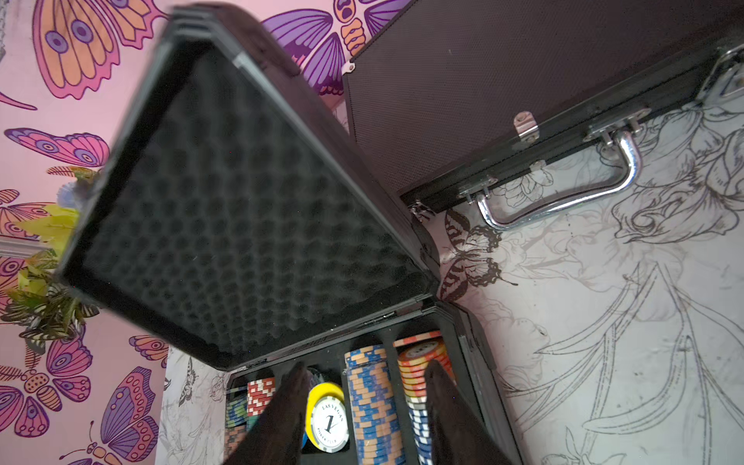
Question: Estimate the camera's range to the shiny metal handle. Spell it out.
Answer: One hundred seventy-two millimetres

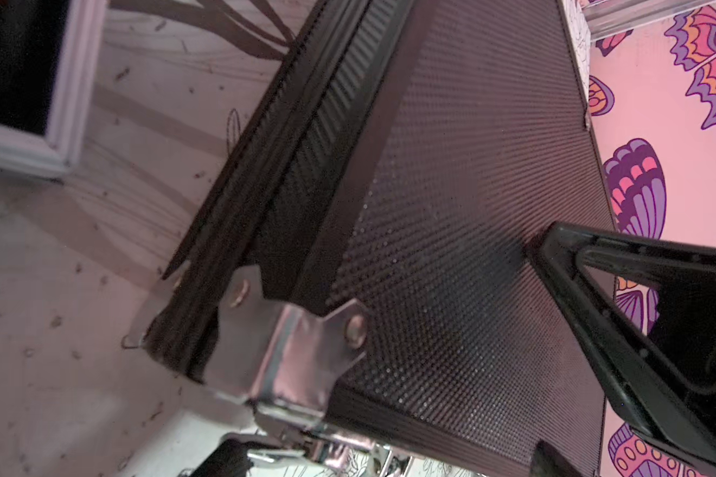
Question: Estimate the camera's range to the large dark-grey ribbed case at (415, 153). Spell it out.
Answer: Ninety millimetres

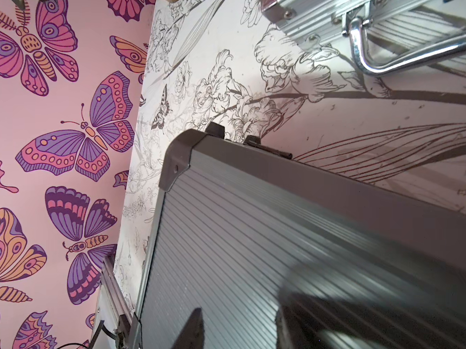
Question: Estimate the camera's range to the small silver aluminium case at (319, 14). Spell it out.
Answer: One hundred sixty-five millimetres

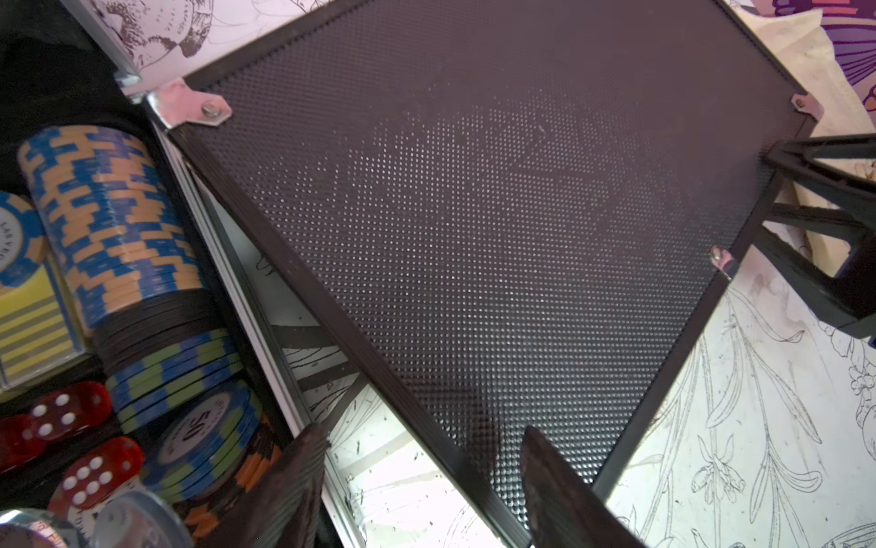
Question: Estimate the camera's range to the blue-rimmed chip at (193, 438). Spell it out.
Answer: One hundred seven millimetres

